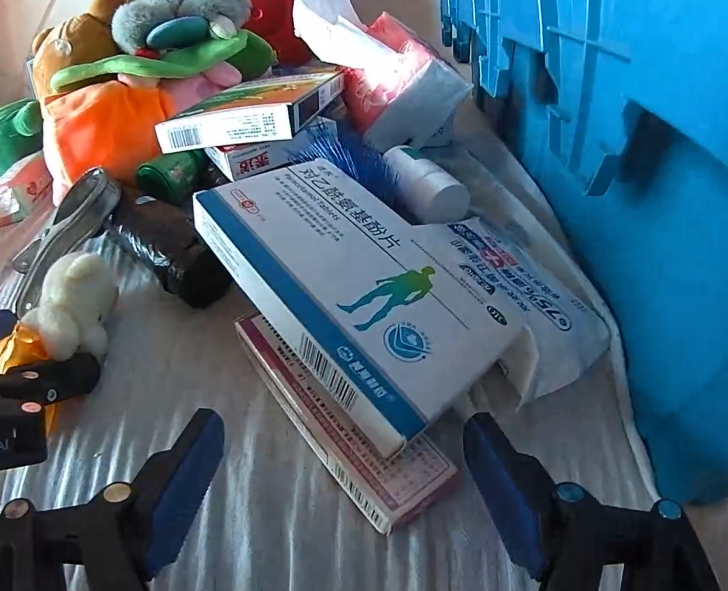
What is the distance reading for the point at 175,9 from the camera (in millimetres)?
215

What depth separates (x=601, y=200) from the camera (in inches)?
6.59

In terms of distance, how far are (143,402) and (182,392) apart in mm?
19

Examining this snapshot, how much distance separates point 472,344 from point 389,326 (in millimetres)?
29

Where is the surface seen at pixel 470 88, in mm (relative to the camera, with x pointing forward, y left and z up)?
(233, -76, 146)

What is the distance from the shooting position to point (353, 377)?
10.6 centimetres

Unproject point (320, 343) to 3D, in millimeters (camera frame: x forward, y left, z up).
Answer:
(111, 13, -14)

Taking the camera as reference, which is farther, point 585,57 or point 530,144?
point 530,144

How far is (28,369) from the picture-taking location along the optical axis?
0.104 metres

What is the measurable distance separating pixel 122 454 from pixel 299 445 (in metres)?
0.074

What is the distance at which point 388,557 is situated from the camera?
0.332 feet

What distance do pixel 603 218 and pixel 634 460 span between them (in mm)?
118

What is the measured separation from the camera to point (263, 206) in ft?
0.474

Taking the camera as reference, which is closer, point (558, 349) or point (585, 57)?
point (585, 57)

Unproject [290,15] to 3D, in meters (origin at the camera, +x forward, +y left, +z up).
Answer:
(0.473, 0.106, 0.441)

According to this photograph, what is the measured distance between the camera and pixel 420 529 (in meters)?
0.108

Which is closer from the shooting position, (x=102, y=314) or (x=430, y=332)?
(x=430, y=332)

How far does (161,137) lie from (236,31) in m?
0.137

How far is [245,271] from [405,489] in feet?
0.294

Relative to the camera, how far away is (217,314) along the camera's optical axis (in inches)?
6.88

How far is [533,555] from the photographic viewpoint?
0.192 feet

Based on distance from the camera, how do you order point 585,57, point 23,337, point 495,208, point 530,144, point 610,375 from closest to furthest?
point 585,57
point 23,337
point 610,375
point 495,208
point 530,144

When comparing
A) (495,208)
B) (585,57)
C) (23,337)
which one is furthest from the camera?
(495,208)
